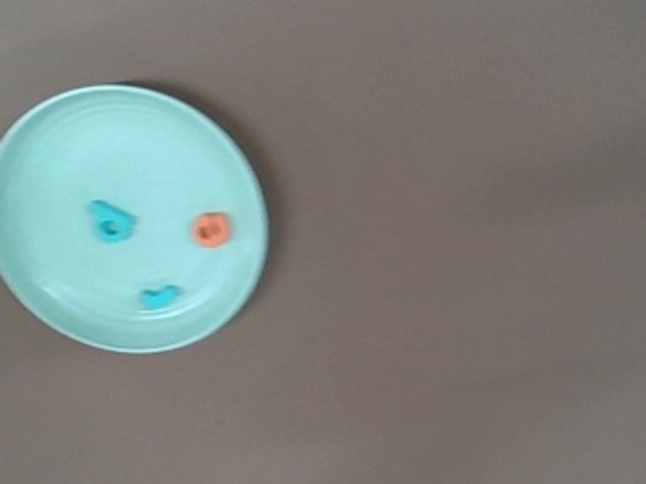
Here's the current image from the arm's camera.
<question>please estimate depth for the green plate at pixel (64,170)</question>
<answer>Roughly 52.7cm</answer>
<question>Please compute the straight-line distance between the green plate at pixel (64,170) and the point at (471,416).</question>
<answer>Roughly 36.2cm</answer>
<question>What's the depth to the point at (471,416)?</question>
<answer>Roughly 60.5cm</answer>
<question>What's the depth to the point at (270,187)?</question>
<answer>Roughly 53.5cm</answer>
